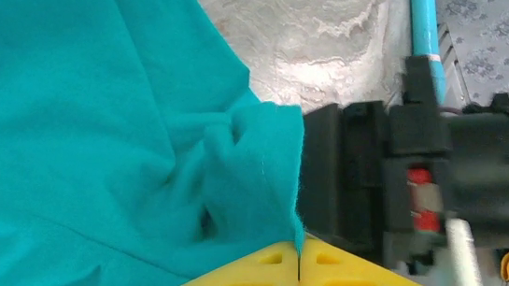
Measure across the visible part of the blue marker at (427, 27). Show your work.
Real size ~ 3.3 cm
Opposite edges: (412, 29), (436, 26)
Size in the image = sqrt((436 - 412)**2 + (29 - 26)**2) = 24 px
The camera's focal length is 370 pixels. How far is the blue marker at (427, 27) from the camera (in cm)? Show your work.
Distance from the camera = focal length * real size / size in the image = 370 * 3.3 / 24 = 50.9 cm
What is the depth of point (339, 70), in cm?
40.5
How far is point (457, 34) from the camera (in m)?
0.64
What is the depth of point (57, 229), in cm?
18.6
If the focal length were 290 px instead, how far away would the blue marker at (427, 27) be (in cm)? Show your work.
Distance from the camera = focal length * real size / size in the image = 290 * 3.3 / 24 = 39.9 cm
